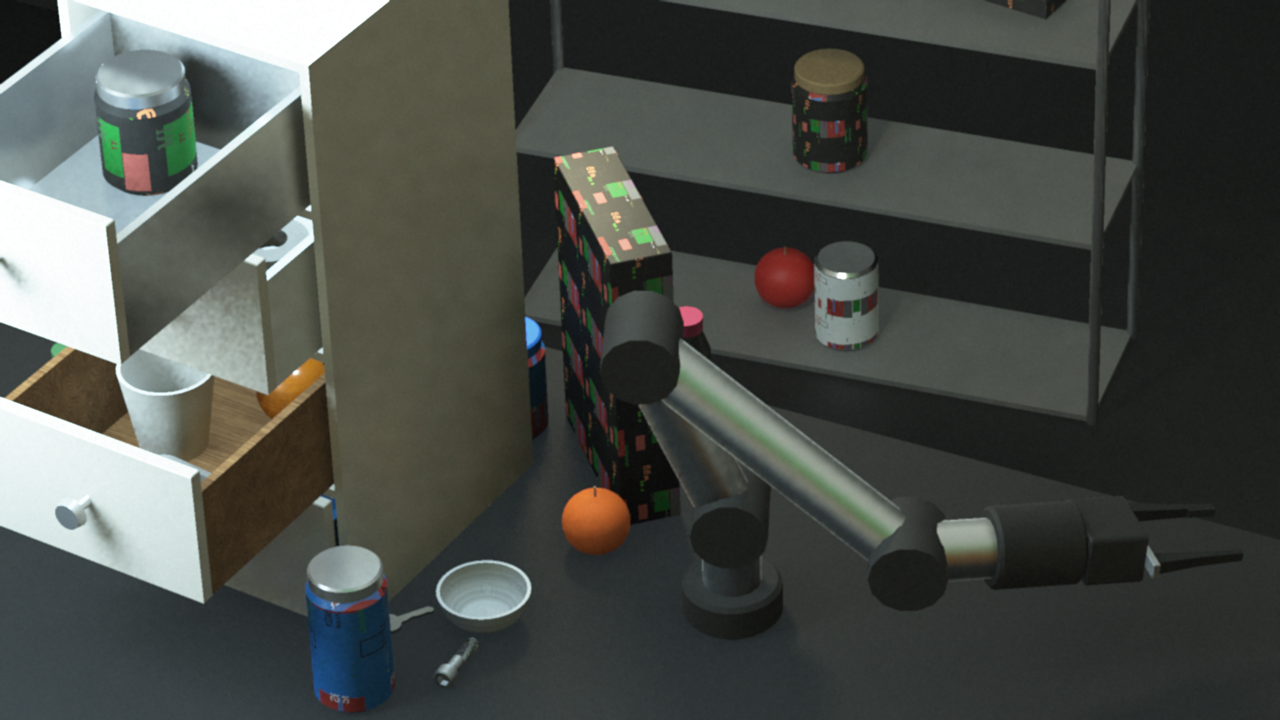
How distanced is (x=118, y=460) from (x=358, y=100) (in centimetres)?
35.1

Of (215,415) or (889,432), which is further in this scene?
(889,432)

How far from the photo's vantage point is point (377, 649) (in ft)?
13.337

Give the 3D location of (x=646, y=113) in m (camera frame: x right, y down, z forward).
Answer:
(0.008, -0.287, 5.653)

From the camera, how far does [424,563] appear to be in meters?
4.257

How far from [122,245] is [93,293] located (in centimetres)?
4.7

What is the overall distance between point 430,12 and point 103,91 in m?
0.280

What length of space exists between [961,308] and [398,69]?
185.2cm

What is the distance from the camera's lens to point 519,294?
4.263 m

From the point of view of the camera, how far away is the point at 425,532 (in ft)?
13.917

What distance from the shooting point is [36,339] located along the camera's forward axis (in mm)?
4560

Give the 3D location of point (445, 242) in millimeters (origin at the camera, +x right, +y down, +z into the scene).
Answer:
(-165, -100, 4123)

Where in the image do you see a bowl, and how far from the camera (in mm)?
(483, 595), 4213 mm

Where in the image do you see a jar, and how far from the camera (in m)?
(349, 629), 4.040 m

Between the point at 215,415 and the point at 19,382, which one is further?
the point at 19,382

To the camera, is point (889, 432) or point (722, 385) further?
point (889, 432)

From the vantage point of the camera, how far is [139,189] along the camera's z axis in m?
3.948

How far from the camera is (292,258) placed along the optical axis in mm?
3947

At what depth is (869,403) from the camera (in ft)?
18.330
